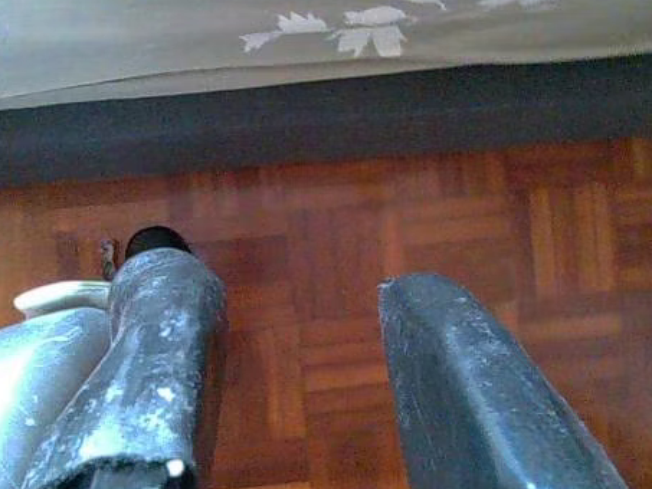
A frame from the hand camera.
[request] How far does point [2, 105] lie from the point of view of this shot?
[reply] Around 36.3 centimeters.
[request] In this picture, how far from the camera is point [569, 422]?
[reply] Around 6.2 centimeters.
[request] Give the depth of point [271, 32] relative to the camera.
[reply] Around 32.3 centimeters.
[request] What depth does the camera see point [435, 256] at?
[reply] Around 71.0 centimeters.
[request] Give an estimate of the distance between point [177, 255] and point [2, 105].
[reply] Around 34.5 centimeters.
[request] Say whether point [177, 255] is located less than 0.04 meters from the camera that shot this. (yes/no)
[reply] No.
